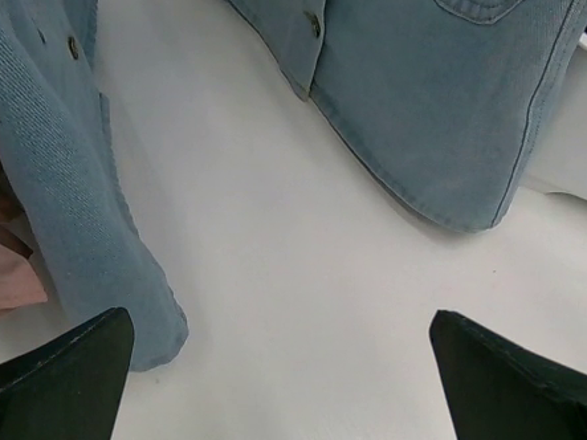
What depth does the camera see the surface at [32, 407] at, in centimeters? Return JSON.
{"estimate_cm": 8.9}

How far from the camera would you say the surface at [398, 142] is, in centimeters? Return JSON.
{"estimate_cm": 45.6}

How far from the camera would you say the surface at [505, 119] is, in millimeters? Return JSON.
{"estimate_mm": 374}

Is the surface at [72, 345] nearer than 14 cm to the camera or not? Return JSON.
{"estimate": true}

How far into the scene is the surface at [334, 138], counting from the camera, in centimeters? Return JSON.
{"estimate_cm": 51.4}

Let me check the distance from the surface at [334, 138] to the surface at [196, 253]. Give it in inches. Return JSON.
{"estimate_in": 7.2}

